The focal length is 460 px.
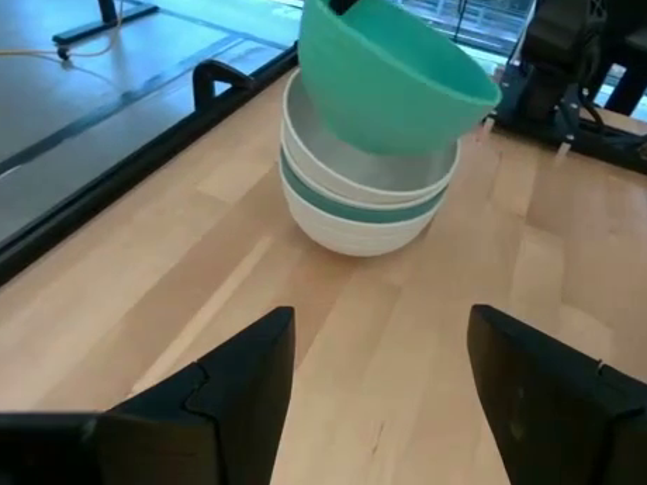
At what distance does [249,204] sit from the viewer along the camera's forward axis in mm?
466

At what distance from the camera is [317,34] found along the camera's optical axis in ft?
0.893

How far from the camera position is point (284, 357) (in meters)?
0.094

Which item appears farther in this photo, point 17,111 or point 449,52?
point 17,111

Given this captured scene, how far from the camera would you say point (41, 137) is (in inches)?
79.60

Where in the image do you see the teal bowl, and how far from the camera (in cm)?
(377,70), 26.0 cm

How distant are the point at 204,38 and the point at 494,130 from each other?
2.759m

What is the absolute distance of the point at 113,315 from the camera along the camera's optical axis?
0.355m

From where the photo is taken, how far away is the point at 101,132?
209.7cm

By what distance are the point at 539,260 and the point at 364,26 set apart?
11.19 inches

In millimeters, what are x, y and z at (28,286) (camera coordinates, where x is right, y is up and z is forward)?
(-234, -35, 366)

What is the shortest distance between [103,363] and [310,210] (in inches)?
7.40

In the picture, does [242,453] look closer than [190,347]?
Yes

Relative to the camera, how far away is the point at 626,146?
60.6 cm

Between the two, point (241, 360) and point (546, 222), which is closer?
point (241, 360)

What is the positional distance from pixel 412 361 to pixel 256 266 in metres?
0.157

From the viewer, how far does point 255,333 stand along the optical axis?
0.088 metres

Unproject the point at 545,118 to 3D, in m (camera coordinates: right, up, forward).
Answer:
(0.310, 0.173, 0.625)
